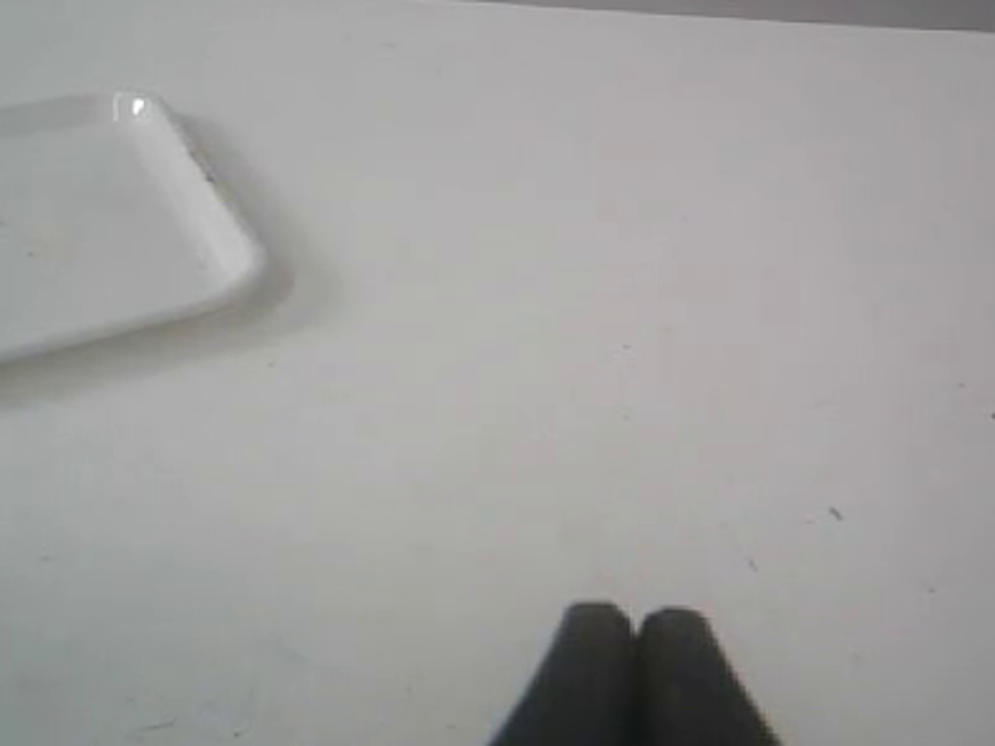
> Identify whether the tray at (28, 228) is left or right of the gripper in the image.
left
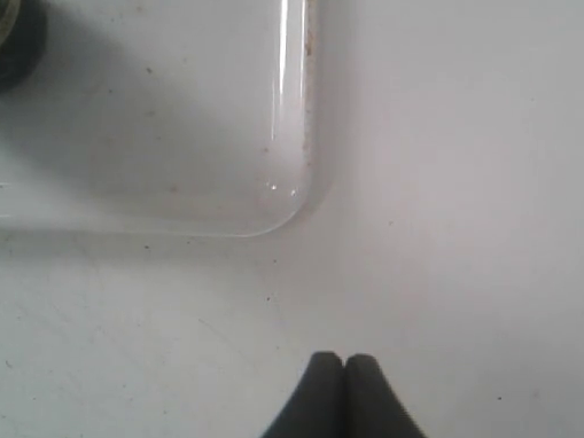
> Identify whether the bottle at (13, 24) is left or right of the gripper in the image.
left
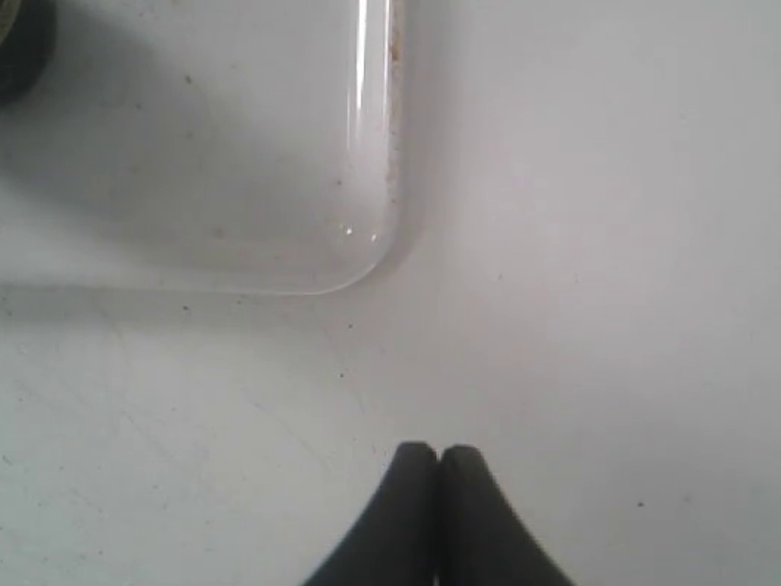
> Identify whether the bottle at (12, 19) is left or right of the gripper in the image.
left
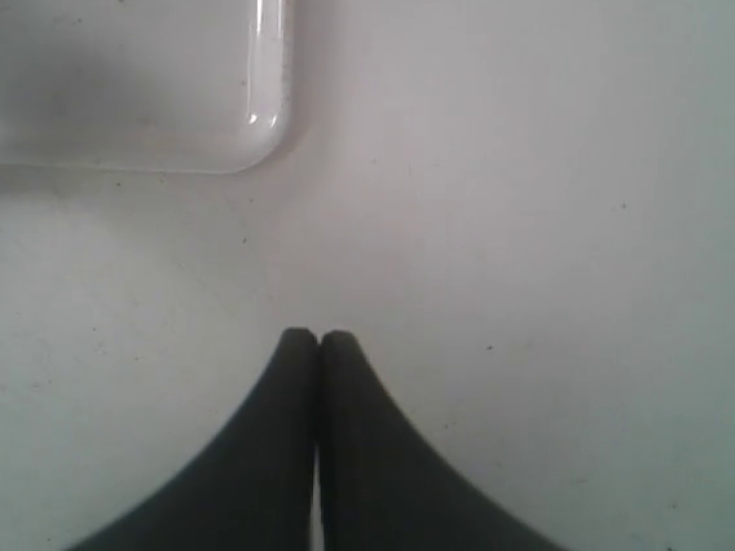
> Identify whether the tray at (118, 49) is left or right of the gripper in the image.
left
